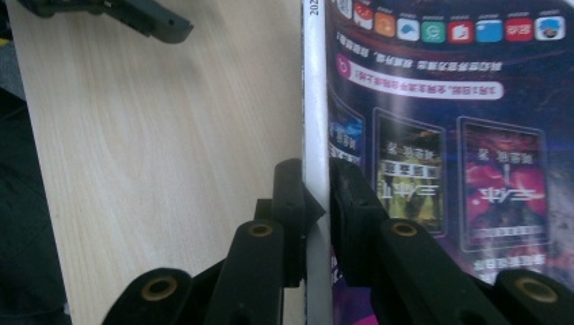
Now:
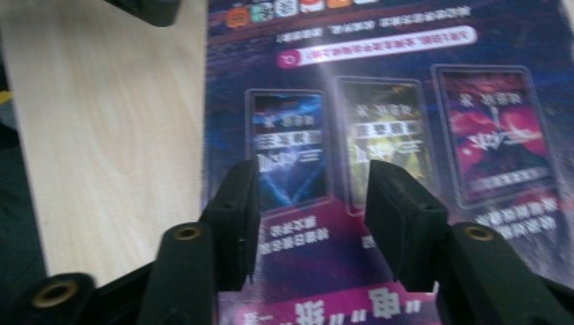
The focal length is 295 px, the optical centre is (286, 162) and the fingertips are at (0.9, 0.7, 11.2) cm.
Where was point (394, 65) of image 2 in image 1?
[425, 109]
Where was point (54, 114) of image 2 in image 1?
[65, 111]
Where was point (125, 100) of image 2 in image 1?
[135, 106]
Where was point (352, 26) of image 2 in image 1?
[394, 60]
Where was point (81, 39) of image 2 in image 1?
[93, 40]
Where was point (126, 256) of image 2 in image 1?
[132, 256]
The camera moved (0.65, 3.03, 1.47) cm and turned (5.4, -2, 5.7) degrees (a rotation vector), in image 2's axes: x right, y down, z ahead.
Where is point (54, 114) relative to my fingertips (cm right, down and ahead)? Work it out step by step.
In image 1: (65, 111)
Lens distortion: small
Without the rotation = (65, 111) rotated by (-5.4, 2, -5.7) degrees = (80, 161)
Disparity in y = 161 − 114 = 47 px
Pixels from centre = 161 − 162 = -1 px
Depth = (focal length × move down − pixels from centre × move ahead) ÷ disparity = (295 × 3.03 − (-1) × 1.47) ÷ 47 = (893.85 − (-1.47)) ÷ 47 = 895.32 ÷ 47 = 19.0 cm
Right of the camera ≈ -15.1 cm
Down from the camera ≈ -3.1 cm
From the fingertips = (right, down, depth) − fingertips = (-15.1, -3.1, 19.0) − (0.9, 0.7, 11.2) = (-16.0, -3.8, 7.8) cm
Would the fingertips close on that exact spot? no
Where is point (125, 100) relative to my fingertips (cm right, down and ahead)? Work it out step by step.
In image 1: (135, 106)
Lens distortion: small
Without the rotation = (135, 106) rotated by (-5.4, 2, -5.7) degrees = (146, 149)
Disparity in y = 149 − 100 = 49 px
Pixels from centre = 149 − 162 = -13 px
Depth = (focal length × move down − pixels from centre × move ahead) ÷ disparity = (295 × 3.03 − (-13) × 1.47) ÷ 49 = (893.85 − (-19.11)) ÷ 49 = 912.96 ÷ 49 = 18.6 cm
Right of the camera = (x − centre x) × depth ÷ focal length = (125 − 286) × 18.6 ÷ 295 = -10.2 cm
Down from the camera = (y − centre y) × depth ÷ focal length = (100 − 162) × 18.6 ÷ 295 = -3.9 cm
From the fingertips = (right, down, depth) − fingertips = (-10.2, -3.9, 18.6) − (0.9, 0.7, 11.2) = (-11.1, -4.6, 7.4) cm
Would the fingertips close on that exact spot? no
